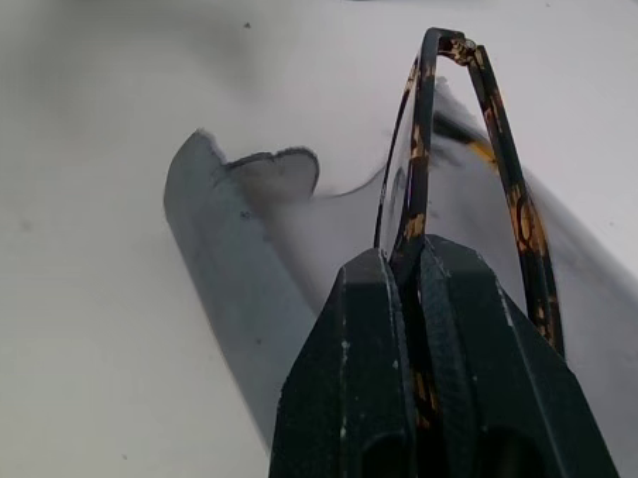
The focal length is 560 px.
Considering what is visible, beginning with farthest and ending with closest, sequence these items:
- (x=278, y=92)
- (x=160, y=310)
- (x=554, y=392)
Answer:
(x=278, y=92), (x=160, y=310), (x=554, y=392)

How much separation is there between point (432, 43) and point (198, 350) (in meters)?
0.10

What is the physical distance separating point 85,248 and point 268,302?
0.08 meters

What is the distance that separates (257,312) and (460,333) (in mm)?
79

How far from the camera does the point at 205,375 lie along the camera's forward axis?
0.16 meters

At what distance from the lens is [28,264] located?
0.17m

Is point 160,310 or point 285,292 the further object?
point 160,310

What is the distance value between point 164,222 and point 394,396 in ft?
0.49

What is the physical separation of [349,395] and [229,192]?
0.318 feet

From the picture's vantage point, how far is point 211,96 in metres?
0.25

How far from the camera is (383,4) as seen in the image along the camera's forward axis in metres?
0.37

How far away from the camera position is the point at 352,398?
0.198ft

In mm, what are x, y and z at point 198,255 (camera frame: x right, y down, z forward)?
(-34, 5, 162)

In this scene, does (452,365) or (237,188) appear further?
(237,188)

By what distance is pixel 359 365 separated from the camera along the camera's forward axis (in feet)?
0.21

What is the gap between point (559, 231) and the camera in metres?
0.23

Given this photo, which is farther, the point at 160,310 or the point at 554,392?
the point at 160,310

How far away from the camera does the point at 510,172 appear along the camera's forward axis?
11.3 cm

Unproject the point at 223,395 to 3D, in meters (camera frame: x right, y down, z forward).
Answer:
(-0.026, 0.043, 0.154)

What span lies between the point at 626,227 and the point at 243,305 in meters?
0.18

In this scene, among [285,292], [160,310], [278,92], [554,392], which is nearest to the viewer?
[554,392]

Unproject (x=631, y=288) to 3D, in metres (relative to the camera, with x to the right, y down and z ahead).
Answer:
(0.124, 0.020, 0.214)

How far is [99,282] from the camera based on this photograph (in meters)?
0.17
